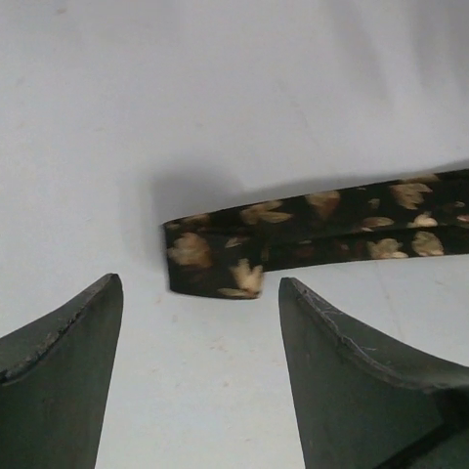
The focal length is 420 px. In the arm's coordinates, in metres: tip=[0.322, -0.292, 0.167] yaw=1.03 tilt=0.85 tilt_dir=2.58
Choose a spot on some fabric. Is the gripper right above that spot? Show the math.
Fabric: pixel (454, 212)
Going straight down, the gripper lands at: (194, 257)
Offset right in the image ≈ 0.183 m
Offset up in the image ≈ 0.028 m
Image right, in the arm's axes = (cos(yaw), sin(yaw)) = (cos(1.03), sin(1.03)) = (0.515, 0.857)
Image up, in the arm's axes = (-sin(yaw), cos(yaw)) = (-0.857, 0.515)
Move = offset right × image right + offset up × image up = 0.183 × (0.515, 0.857) + 0.028 × (-0.857, 0.515) = (0.070, 0.171) m
Target = tip + move = (0.322, -0.292) + (0.070, 0.171) = (0.392, -0.121) m
Distance to move = √(0.070² + 0.171²) = 0.185 m
Lined up (within 0.02 m)? 0.185 ≥ 0.02, so no
